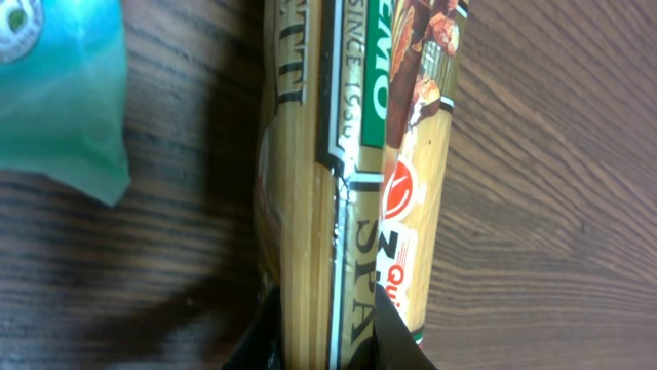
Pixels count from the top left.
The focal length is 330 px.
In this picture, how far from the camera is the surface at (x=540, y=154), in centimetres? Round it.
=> 20 centimetres
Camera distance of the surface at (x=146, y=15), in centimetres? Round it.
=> 9 centimetres
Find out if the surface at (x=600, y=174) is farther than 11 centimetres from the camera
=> yes
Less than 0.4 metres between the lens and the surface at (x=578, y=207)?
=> yes
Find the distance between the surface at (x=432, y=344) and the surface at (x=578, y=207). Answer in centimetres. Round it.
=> 16 centimetres
